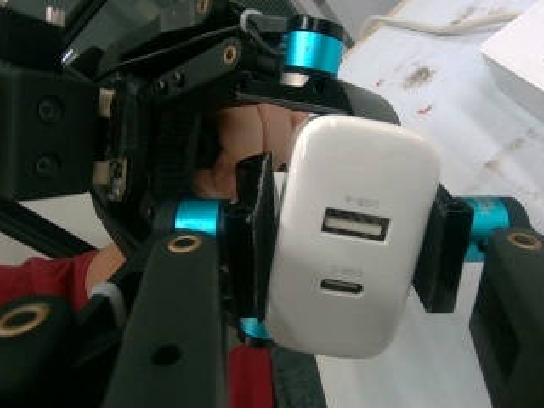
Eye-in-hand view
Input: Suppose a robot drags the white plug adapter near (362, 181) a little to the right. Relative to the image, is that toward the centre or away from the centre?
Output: away from the centre
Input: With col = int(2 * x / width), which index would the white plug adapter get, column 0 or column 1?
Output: column 1
